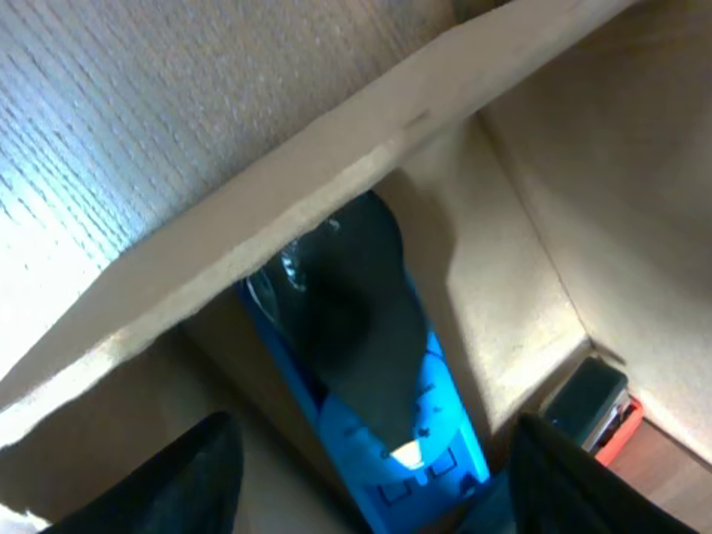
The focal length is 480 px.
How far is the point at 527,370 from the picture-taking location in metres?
0.21

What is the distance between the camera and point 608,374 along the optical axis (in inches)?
7.66

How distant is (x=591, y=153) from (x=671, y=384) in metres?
0.10

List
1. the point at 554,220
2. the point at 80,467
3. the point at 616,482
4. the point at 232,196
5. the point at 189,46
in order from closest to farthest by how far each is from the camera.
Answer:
the point at 616,482
the point at 80,467
the point at 232,196
the point at 189,46
the point at 554,220

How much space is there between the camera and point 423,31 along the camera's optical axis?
0.16 metres

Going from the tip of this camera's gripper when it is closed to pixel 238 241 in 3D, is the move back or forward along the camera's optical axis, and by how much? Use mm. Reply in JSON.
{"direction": "back", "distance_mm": 25}

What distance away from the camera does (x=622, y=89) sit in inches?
4.09

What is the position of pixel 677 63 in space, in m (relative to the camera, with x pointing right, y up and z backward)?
(0.060, 0.038, -0.088)

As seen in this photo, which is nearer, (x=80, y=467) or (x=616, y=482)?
(x=616, y=482)

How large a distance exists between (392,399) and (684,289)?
3.63 inches

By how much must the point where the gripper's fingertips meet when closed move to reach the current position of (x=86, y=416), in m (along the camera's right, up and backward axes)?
(-0.056, 0.004, -0.002)

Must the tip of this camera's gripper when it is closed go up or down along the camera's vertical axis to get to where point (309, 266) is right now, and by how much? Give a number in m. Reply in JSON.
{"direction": "up", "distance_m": 0.034}

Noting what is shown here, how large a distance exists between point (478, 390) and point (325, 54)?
14.7cm

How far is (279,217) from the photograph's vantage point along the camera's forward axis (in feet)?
0.22

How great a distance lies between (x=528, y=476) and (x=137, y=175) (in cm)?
13.9

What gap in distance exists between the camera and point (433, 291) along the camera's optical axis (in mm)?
189

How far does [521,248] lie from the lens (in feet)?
0.63

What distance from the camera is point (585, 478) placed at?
0.07 metres

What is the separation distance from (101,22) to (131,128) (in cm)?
3.0

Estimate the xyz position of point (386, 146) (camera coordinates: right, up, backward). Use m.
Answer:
(0.004, 0.017, -0.068)

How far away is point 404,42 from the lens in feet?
0.52

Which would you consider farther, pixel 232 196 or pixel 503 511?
pixel 503 511

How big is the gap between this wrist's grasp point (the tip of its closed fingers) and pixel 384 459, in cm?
8.6

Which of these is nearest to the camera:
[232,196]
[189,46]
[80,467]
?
[80,467]

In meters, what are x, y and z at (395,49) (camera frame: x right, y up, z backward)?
(0.013, 0.072, -0.160)

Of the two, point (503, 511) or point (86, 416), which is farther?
point (503, 511)

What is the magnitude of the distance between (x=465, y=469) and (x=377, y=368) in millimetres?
70
